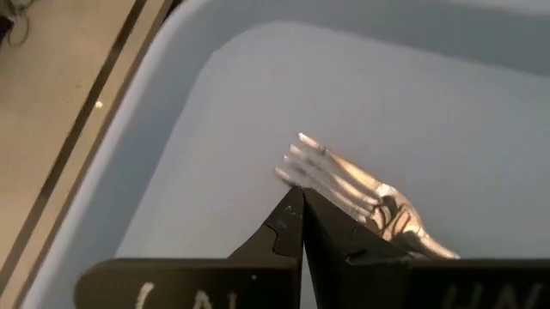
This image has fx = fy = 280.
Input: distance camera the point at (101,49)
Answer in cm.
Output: around 137.0 centimeters
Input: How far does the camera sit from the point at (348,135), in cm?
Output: around 13.2 centimeters
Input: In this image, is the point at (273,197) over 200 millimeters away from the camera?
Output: no
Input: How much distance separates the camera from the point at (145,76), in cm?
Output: around 13.9 centimeters
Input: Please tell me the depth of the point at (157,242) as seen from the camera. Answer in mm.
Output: around 142 millimeters
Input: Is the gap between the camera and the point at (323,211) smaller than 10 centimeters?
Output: yes
